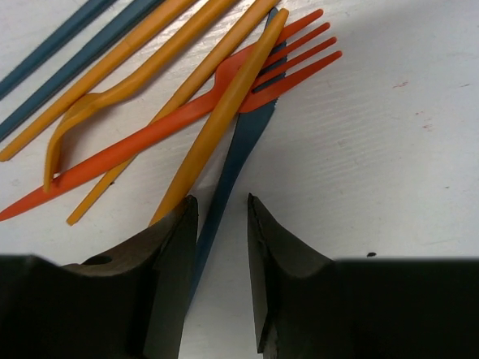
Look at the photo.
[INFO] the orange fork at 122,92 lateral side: left
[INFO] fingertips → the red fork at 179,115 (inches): 1.8
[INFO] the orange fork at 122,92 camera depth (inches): 5.0
